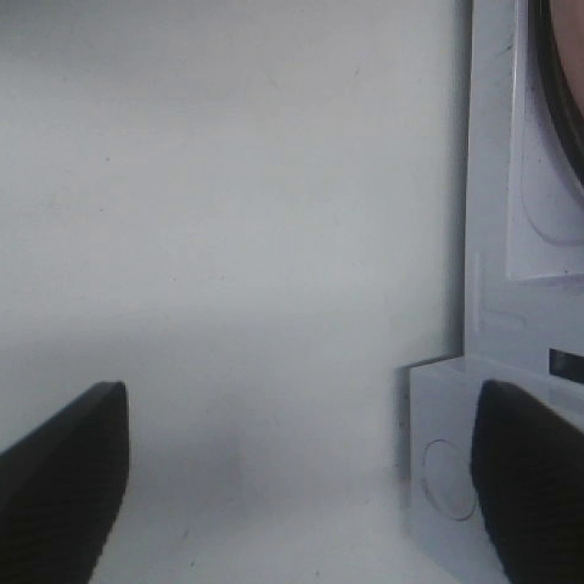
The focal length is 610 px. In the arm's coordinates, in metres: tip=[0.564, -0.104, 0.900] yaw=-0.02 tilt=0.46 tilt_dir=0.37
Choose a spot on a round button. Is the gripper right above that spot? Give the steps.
Round button: at (448, 487)
Going straight down, the gripper lands at: (141, 277)
Error right in the image ≈ 0.126 m
Error up in the image ≈ -0.098 m
Image right, in the arm's axes = (cos(yaw), sin(yaw)) = (cos(-0.02), sin(-0.02)) = (1.000, -0.020)
Image up, in the arm's axes = (-sin(yaw), cos(yaw)) = (0.020, 1.000)
Move = error right · image right + error up · image up = 0.126 · (1.000, -0.020) + (-0.098) · (0.020, 1.000) = (0.124, -0.101) m
New position = tip + move = (0.564, -0.104) + (0.124, -0.101) = (0.688, -0.205) m
Distance to move = √(0.124² + (-0.101)²) = 0.160 m
Lined up (within 0.02 m)? 0.160 ≥ 0.02, so no
